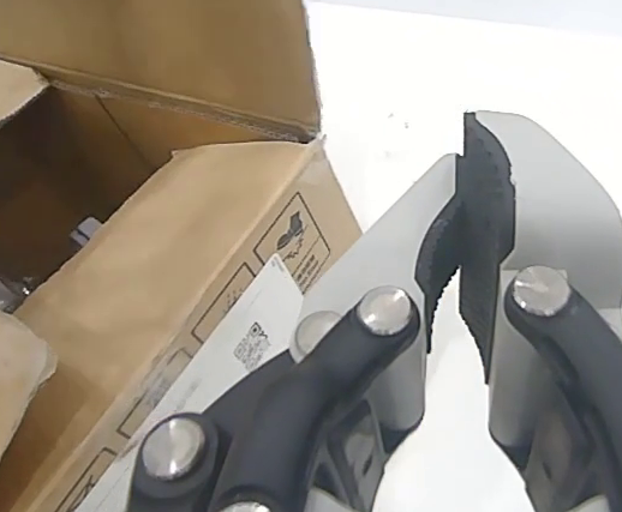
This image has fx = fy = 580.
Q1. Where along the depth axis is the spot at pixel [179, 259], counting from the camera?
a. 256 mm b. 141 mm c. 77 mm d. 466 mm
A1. a. 256 mm

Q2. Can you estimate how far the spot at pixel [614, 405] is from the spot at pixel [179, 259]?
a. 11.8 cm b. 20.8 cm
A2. b. 20.8 cm

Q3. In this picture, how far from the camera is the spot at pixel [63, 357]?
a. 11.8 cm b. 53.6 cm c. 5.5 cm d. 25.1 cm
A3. d. 25.1 cm

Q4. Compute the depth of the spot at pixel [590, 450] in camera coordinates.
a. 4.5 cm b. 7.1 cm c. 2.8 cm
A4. b. 7.1 cm

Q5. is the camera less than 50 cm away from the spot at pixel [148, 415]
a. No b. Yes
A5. b. Yes

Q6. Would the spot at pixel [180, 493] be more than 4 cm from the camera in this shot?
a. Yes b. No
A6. a. Yes

